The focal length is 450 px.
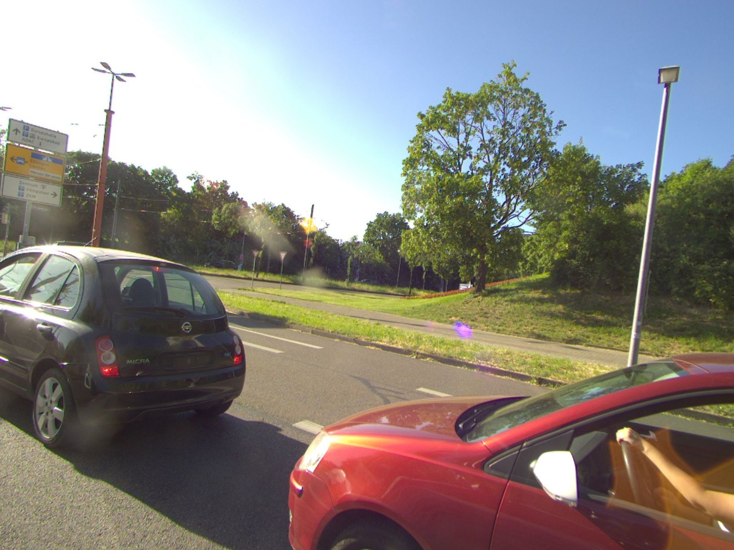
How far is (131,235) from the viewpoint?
2737 inches

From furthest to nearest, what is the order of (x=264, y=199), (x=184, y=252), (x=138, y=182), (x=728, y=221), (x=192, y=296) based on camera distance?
(x=184, y=252) > (x=138, y=182) > (x=264, y=199) > (x=728, y=221) > (x=192, y=296)

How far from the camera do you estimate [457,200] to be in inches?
770

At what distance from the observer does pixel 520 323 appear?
1866 cm

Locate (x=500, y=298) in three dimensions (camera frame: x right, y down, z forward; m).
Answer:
(6.67, 1.13, 22.61)

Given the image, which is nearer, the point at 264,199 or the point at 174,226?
the point at 264,199

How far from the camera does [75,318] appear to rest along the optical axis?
355cm

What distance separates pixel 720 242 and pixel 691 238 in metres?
1.43

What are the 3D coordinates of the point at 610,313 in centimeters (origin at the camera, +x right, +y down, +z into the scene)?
(971, 149, 1805)

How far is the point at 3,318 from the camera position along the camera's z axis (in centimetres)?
397

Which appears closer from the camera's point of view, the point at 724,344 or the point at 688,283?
the point at 724,344

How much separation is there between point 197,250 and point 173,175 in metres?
12.4

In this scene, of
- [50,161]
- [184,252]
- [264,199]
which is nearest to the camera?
[50,161]

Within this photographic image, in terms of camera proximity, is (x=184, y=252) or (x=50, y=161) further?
(x=184, y=252)

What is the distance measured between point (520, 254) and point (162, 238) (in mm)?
63360

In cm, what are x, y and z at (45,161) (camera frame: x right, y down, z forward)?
(-1447, -491, 2049)

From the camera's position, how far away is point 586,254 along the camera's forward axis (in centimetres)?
2009

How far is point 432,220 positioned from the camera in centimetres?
2057

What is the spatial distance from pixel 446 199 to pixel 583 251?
279 inches

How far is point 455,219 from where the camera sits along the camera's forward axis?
1965cm

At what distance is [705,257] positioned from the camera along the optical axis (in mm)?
17847

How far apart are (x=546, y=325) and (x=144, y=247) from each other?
215ft

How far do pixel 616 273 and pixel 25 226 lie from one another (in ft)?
243
